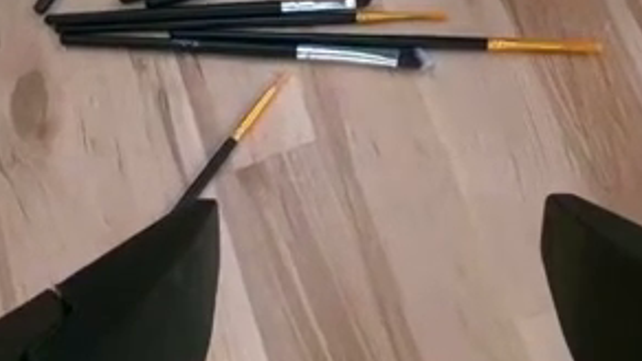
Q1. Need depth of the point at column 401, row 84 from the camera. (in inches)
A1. 11.0 inches

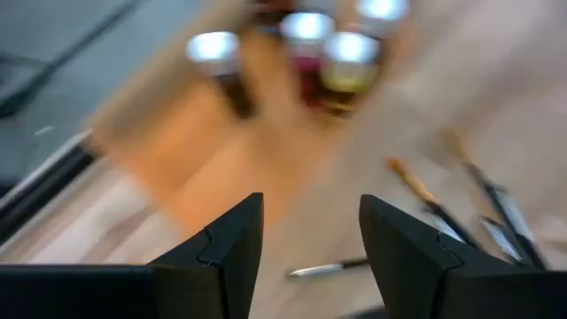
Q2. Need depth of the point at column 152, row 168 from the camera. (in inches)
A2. 12.0 inches

